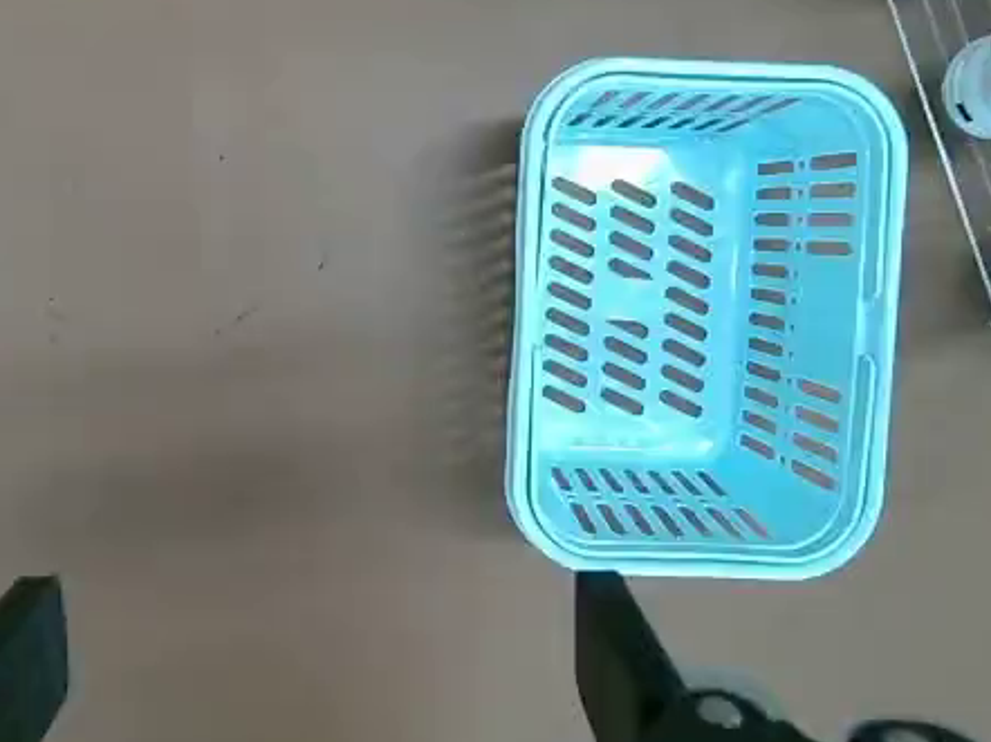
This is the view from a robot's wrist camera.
blue basket position in the image: 707,314
